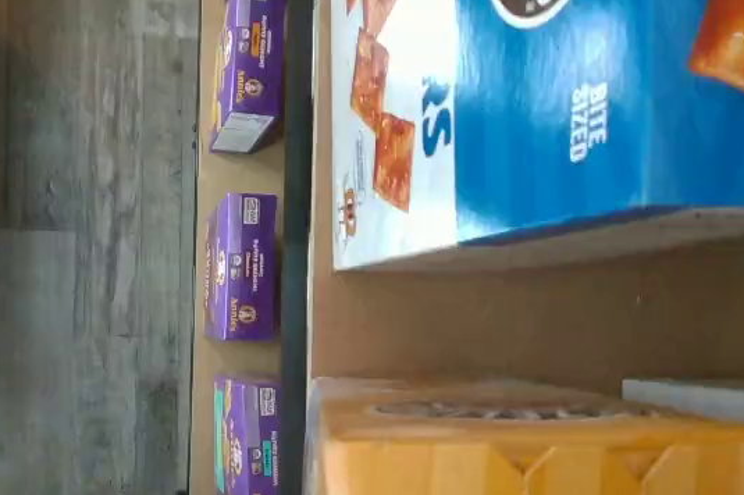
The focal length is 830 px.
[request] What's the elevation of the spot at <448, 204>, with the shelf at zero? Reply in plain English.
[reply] Measured up from the shelf, the spot at <448, 204> is at 0.129 m.
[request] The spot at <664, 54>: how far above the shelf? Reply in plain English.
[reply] Relative to the shelf, the height of the spot at <664, 54> is 0.212 m.
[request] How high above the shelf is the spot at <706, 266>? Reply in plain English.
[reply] The spot at <706, 266> is 0.000 m above the shelf.
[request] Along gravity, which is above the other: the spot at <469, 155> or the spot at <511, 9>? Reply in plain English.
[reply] Of the spot at <469, 155> and the spot at <511, 9>, the spot at <511, 9> is higher.
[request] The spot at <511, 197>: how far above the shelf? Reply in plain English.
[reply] Relative to the shelf, the height of the spot at <511, 197> is 0.164 m.
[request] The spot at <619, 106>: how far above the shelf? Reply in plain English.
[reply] Relative to the shelf, the height of the spot at <619, 106> is 0.203 m.
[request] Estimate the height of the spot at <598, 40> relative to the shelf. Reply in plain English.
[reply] The spot at <598, 40> is 0.197 m above the shelf.
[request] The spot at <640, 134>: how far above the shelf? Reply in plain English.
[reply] Measured up from the shelf, the spot at <640, 134> is at 0.209 m.
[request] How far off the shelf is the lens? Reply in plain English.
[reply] The camera is 0.328 m above the shelf.
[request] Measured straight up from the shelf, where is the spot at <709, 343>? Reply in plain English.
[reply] Measured up from the shelf, the spot at <709, 343> is at 0.000 m.
